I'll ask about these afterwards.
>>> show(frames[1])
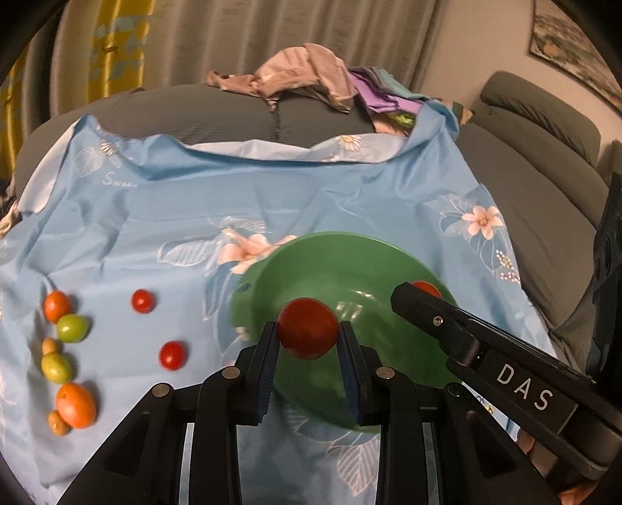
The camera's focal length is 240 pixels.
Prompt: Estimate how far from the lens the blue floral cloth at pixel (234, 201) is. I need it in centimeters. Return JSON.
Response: {"value_cm": 39.1}

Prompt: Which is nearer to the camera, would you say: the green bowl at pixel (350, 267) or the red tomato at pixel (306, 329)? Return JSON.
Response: {"value": "red tomato"}

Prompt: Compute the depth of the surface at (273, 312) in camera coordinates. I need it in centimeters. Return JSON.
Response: {"value_cm": 24.5}

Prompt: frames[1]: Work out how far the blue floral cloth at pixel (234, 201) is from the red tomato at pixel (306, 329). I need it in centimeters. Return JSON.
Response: {"value_cm": 34.2}

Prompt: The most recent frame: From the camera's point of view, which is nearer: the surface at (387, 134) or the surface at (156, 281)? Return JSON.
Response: {"value": "surface at (156, 281)"}

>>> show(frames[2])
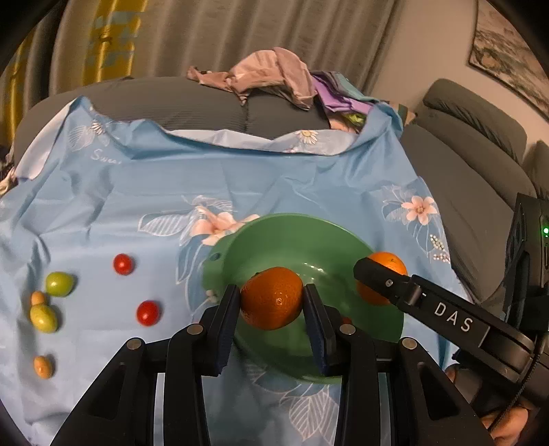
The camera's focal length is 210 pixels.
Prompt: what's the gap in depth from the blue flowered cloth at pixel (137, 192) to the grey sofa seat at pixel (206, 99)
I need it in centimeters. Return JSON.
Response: {"value_cm": 12.3}

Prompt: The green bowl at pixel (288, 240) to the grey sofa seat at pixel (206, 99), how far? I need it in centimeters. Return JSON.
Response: {"value_cm": 44.7}

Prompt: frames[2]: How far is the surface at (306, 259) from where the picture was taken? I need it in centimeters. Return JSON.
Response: {"value_cm": 29.7}

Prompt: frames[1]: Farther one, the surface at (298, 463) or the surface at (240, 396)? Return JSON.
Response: {"value": "surface at (298, 463)"}

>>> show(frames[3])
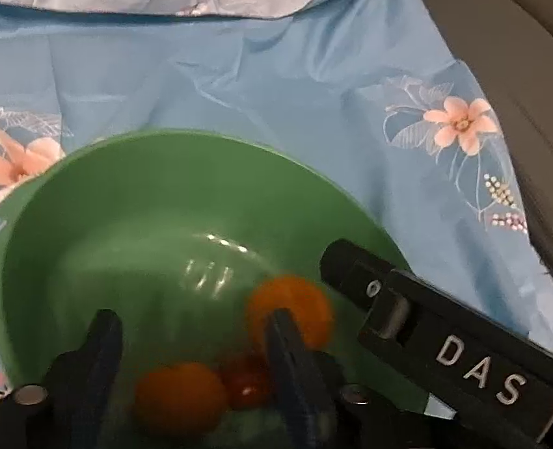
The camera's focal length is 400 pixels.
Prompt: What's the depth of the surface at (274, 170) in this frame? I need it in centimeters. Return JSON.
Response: {"value_cm": 24.5}

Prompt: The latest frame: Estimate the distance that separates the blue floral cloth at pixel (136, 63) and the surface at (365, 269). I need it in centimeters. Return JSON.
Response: {"value_cm": 37.1}

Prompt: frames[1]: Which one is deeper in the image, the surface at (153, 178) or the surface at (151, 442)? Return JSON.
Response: {"value": "surface at (153, 178)"}

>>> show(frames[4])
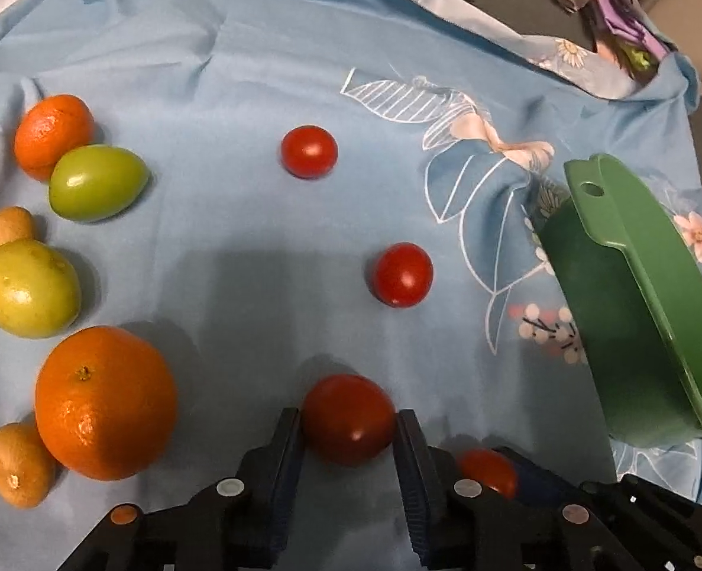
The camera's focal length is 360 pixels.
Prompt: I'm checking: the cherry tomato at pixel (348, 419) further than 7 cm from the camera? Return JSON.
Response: {"value": true}

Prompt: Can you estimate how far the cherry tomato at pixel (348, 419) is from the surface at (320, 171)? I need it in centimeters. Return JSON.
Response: {"value_cm": 12.0}

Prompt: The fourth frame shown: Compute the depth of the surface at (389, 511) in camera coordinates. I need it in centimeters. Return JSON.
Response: {"value_cm": 11.3}

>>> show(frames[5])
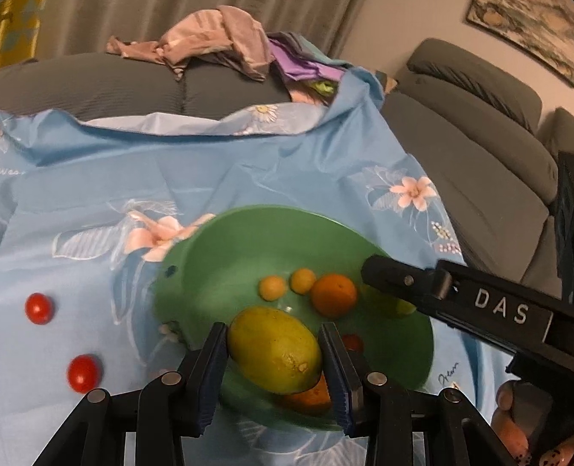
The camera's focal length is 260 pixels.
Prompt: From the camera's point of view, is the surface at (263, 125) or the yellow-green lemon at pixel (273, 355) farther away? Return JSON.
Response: {"value": "surface at (263, 125)"}

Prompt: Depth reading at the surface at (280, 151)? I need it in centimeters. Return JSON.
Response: {"value_cm": 50.4}

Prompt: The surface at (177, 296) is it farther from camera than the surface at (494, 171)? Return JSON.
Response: {"value": false}

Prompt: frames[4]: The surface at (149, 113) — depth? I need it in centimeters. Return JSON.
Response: {"value_cm": 16.0}

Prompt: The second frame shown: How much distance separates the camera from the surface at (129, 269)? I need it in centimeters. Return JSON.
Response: {"value_cm": 21.7}

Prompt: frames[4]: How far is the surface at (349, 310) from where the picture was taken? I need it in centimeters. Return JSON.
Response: {"value_cm": 15.1}

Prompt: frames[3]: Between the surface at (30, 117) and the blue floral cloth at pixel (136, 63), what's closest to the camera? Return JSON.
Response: {"value": "surface at (30, 117)"}

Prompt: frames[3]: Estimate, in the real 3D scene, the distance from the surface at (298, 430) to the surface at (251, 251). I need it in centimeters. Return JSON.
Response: {"value_cm": 18.9}

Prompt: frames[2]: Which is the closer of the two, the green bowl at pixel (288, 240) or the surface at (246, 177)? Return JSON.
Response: {"value": "green bowl at pixel (288, 240)"}

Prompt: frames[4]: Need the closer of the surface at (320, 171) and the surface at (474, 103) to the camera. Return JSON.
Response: {"value": "surface at (320, 171)"}

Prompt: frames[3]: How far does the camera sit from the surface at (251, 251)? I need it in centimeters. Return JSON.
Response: {"value_cm": 26.4}

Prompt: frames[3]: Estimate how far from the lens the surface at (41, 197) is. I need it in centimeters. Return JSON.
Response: {"value_cm": 15.6}

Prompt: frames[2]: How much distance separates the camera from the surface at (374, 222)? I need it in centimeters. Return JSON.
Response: {"value_cm": 47.8}

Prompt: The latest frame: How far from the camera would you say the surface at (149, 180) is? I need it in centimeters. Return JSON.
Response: {"value_cm": 34.3}

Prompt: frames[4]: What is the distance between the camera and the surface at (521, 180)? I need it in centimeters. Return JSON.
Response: {"value_cm": 18.8}

